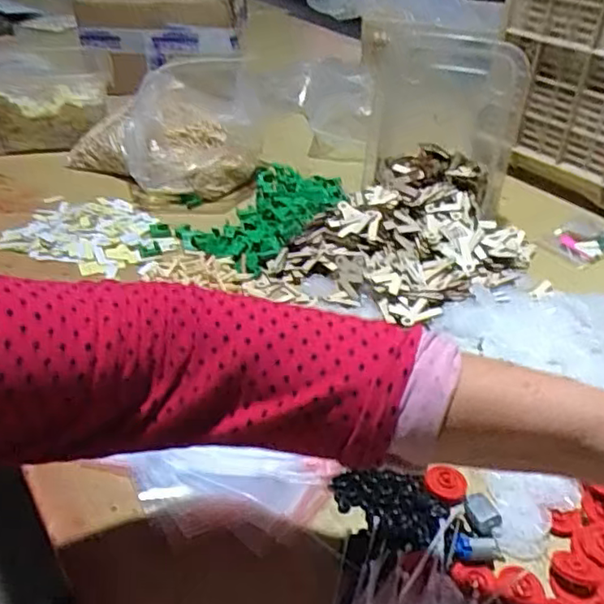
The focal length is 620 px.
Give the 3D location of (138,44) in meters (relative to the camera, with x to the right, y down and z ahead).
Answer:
(-0.305, -0.480, 1.154)

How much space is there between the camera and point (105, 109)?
0.96 m

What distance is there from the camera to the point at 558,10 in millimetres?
849

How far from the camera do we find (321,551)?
0.43m

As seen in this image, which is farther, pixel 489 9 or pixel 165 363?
pixel 489 9

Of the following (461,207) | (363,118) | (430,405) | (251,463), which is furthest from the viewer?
(363,118)

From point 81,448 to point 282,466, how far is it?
20.0 centimetres

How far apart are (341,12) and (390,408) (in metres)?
1.13

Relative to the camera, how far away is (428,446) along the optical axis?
1.037ft

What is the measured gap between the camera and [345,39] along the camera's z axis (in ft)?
5.42

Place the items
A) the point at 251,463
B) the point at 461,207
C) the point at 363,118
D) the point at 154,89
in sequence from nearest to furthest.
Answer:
the point at 251,463 → the point at 461,207 → the point at 154,89 → the point at 363,118

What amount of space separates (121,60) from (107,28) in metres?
0.07

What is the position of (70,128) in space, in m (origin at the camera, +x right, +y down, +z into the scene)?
(-0.352, -0.263, 0.942)

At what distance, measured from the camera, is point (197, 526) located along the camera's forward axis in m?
0.45

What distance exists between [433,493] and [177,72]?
68.0 centimetres

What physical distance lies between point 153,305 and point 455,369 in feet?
0.52

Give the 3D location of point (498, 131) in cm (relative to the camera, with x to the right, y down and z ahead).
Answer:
(31.0, -26.9, 97.9)

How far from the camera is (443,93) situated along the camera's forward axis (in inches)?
36.20

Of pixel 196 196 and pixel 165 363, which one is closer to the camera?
pixel 165 363

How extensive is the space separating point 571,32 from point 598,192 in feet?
0.74

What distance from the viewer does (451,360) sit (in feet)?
1.02

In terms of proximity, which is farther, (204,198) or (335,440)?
(204,198)

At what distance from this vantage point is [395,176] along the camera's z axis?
0.84 meters
